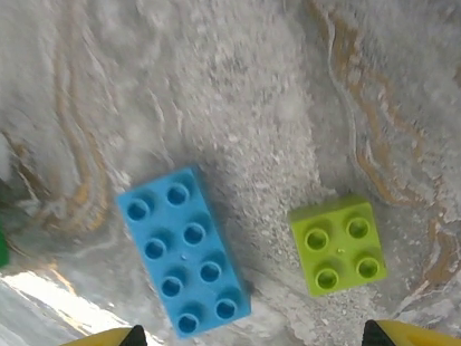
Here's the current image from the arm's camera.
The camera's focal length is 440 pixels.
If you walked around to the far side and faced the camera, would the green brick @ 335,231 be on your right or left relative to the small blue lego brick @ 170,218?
Left

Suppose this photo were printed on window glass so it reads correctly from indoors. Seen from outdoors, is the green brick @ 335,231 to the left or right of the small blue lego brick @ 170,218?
Left

